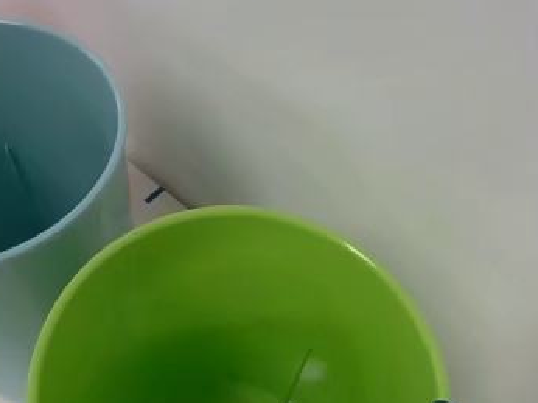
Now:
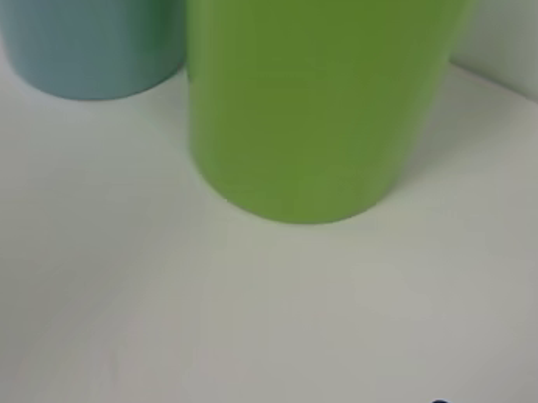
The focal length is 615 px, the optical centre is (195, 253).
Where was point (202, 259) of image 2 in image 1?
out of view
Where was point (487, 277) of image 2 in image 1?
out of view
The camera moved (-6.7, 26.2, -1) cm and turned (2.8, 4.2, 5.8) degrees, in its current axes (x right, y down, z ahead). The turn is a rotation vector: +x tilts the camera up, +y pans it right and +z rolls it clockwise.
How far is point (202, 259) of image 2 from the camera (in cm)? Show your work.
Same point in image 1: out of view, so can't triangulate
Estimated depth ≈ 37.3 cm
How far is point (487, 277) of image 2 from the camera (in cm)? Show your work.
Same point in image 1: out of view, so can't triangulate
Estimated depth ≈ 36.9 cm
